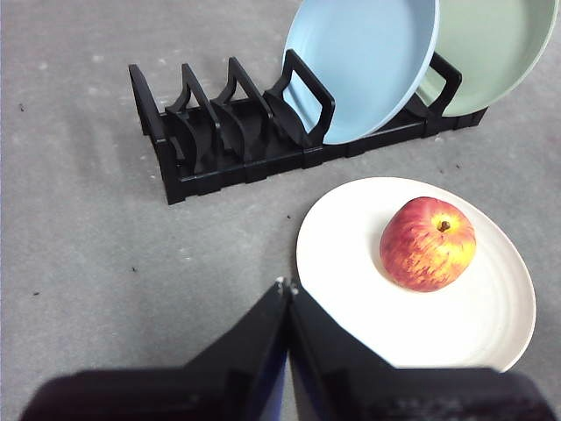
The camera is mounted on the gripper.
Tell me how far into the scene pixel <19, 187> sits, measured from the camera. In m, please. 0.377 metres
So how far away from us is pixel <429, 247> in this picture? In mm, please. 307 millimetres
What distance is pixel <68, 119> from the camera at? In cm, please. 44.3 centimetres
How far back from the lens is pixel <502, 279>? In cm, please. 34.8 centimetres
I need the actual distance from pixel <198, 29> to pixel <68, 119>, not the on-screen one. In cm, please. 25.7 centimetres
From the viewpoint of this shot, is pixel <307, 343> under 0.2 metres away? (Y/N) Y
